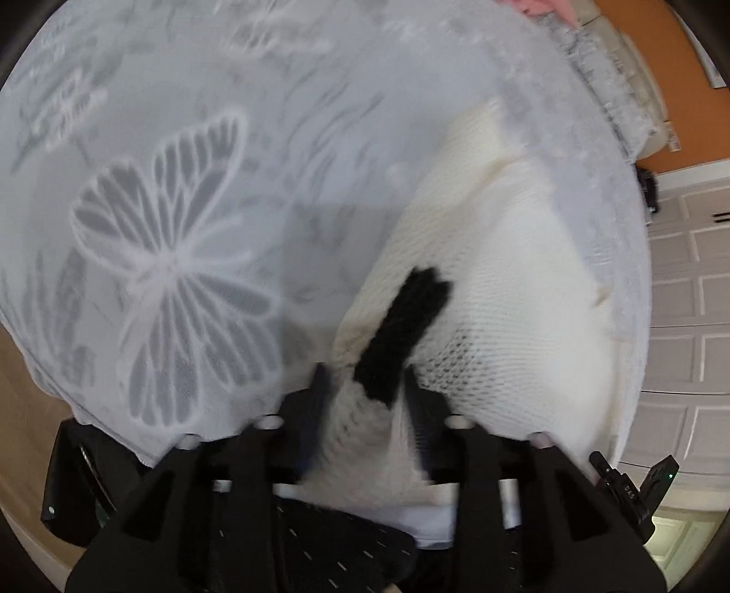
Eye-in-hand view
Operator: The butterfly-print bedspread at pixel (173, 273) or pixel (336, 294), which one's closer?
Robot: the butterfly-print bedspread at pixel (173, 273)
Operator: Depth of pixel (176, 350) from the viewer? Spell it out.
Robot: ninety-nine millimetres
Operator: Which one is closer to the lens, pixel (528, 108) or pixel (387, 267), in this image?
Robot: pixel (387, 267)
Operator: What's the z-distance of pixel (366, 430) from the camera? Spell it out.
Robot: one hundred twenty-eight millimetres
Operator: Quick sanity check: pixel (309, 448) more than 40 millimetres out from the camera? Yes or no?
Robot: yes
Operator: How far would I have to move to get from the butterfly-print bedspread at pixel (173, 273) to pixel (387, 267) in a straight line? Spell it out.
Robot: one hundred two millimetres
